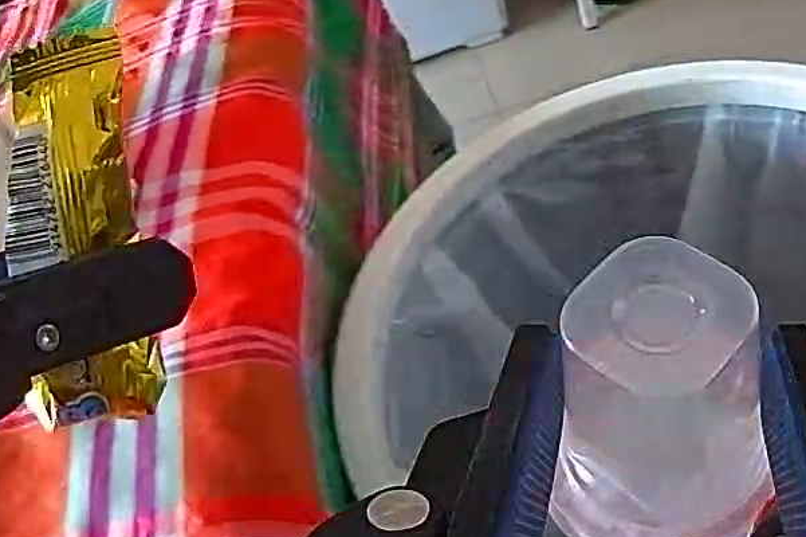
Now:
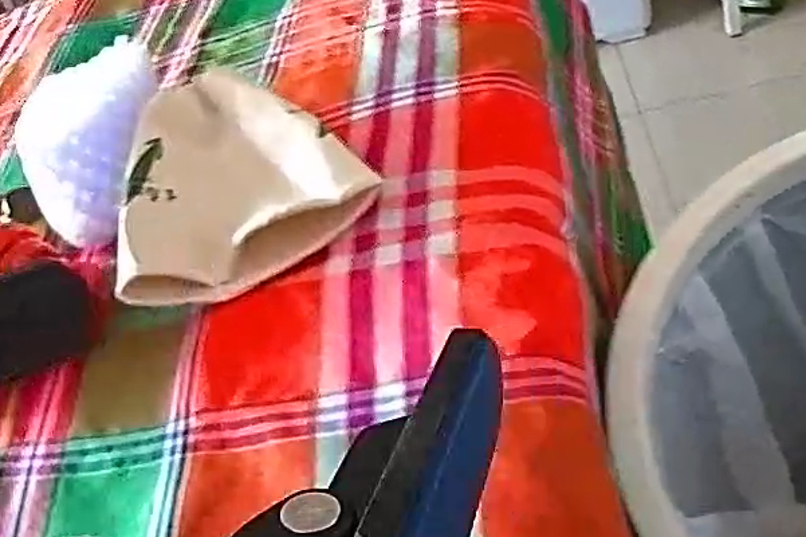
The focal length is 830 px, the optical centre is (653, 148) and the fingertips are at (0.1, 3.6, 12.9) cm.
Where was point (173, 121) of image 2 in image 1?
out of view
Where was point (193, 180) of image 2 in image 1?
out of view
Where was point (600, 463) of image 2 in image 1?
[299, 420]
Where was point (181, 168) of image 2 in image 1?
out of view
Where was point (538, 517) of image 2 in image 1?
[227, 464]
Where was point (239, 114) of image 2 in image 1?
[27, 140]
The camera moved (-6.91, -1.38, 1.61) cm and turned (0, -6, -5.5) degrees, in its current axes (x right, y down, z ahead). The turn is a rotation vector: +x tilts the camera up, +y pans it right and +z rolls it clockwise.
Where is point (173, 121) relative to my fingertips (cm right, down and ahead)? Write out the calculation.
In image 1: out of view, so can't triangulate
Depth ≈ 25.7 cm
Right of the camera ≈ -16.9 cm
Down from the camera ≈ -1.0 cm
From the fingertips = (right, down, depth) - fingertips = (-16.9, -1.0, 25.7) - (0.1, 3.6, 12.9) = (-17.0, -4.6, 12.8) cm
If I closed now, would that point be between the fingertips? no
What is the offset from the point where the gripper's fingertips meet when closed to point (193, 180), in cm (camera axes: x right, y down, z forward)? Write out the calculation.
In image 1: out of view, so can't triangulate
Depth ≈ 24.7 cm
Right of the camera ≈ -15.4 cm
Down from the camera ≈ 1.1 cm
From the fingertips = (right, down, depth) - fingertips = (-15.4, 1.1, 24.7) - (0.1, 3.6, 12.9) = (-15.5, -2.5, 11.8) cm
If I closed now, would that point be between the fingertips? no
